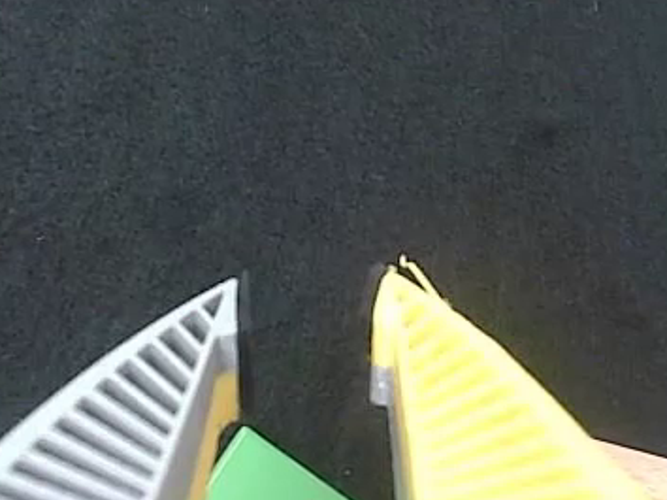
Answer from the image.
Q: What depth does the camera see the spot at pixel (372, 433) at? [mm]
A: 203 mm or so.
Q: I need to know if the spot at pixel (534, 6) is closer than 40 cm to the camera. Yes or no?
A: Yes
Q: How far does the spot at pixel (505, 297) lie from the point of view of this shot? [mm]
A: About 226 mm from the camera.
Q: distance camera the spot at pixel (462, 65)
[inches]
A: Maybe 9.8 in.
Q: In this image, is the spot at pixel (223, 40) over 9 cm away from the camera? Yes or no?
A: Yes
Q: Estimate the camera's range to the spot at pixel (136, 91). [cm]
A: 21.8 cm.
